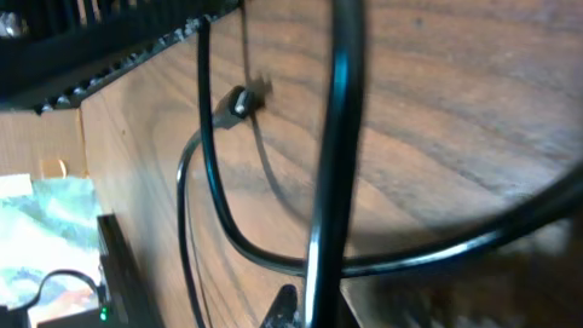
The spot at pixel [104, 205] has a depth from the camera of 58.5cm.
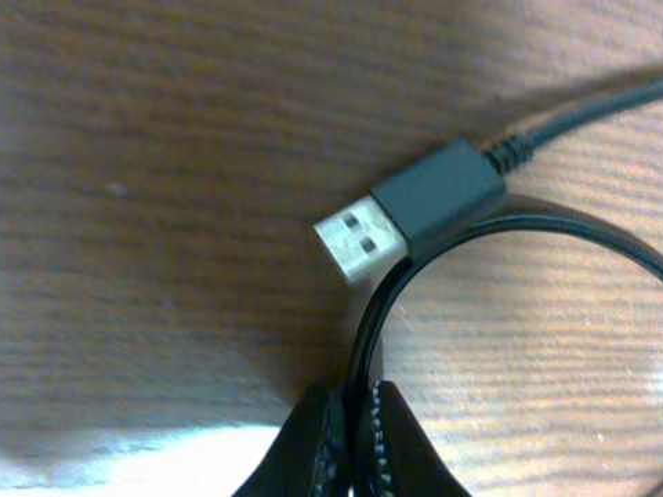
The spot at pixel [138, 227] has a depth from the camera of 7.7cm.
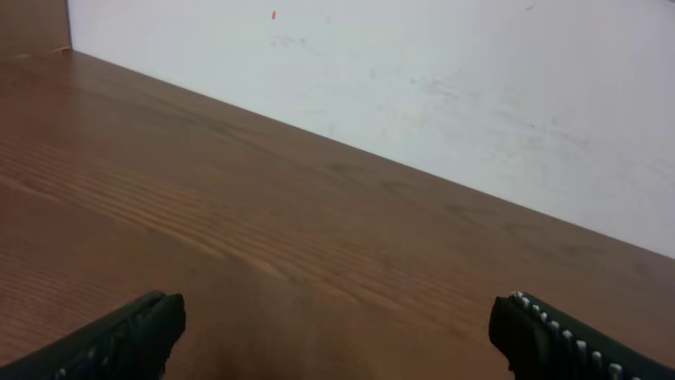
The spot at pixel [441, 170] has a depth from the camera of 62.9cm.
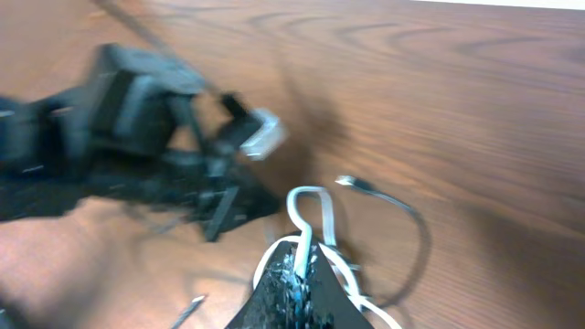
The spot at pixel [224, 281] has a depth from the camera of 37.6cm.
